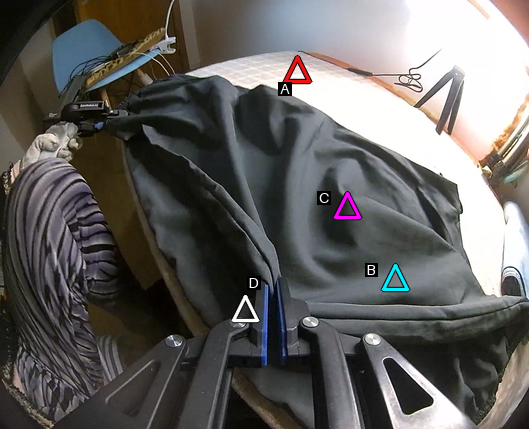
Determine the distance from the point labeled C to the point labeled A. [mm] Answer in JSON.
{"result_mm": 494}
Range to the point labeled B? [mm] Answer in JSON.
{"result_mm": 135}
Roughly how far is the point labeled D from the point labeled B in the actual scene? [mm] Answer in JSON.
{"result_mm": 120}
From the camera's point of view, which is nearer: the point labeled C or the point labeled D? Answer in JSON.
{"result": "point labeled D"}
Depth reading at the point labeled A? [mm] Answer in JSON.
{"result_mm": 429}
